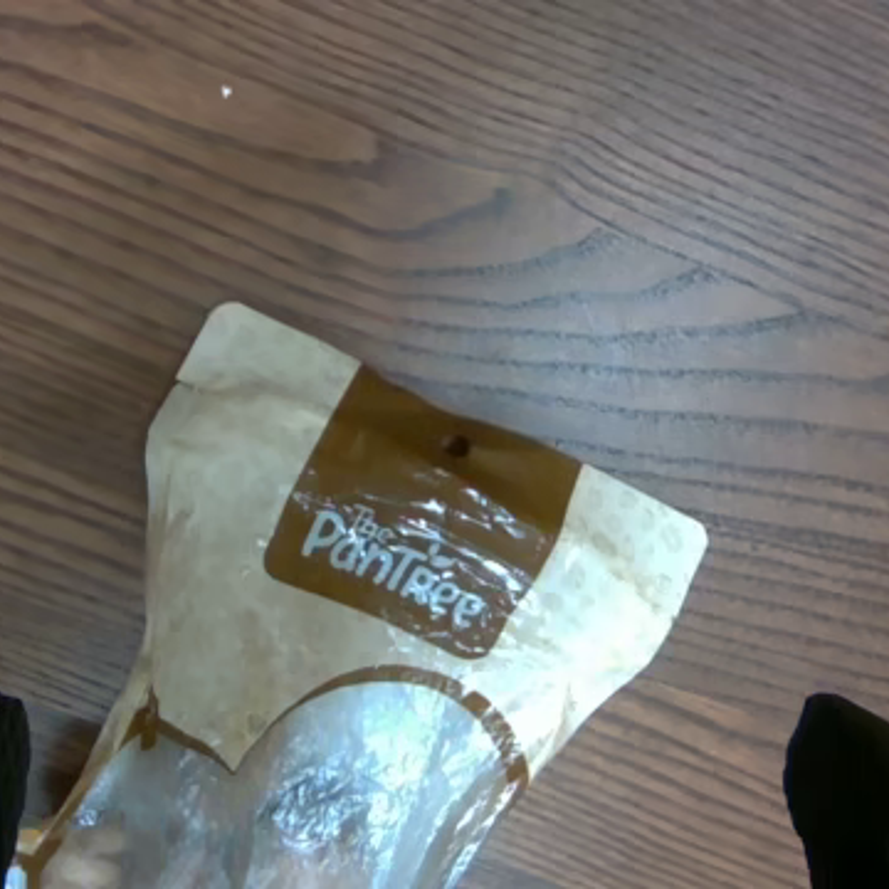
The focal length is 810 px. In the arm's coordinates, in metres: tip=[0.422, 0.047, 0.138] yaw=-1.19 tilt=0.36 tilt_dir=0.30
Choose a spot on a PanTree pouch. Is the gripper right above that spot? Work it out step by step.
PanTree pouch: at (416, 581)
Spot straight below the gripper: (385, 529)
Gap right in the picture ≈ 0.008 m
Gap up in the picture ≈ -0.015 m
Picture right, in the arm's axes = (cos(yaw), sin(yaw)) = (cos(-1.19), sin(-1.19)) = (0.372, -0.928)
Picture up, in the arm's axes = (-sin(yaw), cos(yaw)) = (0.928, 0.372)
Move = gap right × picture right + gap up × picture up = 0.008 × (0.372, -0.928) + (-0.015) × (0.928, 0.372) = (-0.011, -0.013) m
New position = tip + move = (0.422, 0.047) + (-0.011, -0.013) = (0.411, 0.034) m
Distance to move = √((-0.011)² + (-0.013)²) = 0.017 m
Lined up (within 0.02 m)? 0.017 < 0.02, so yes
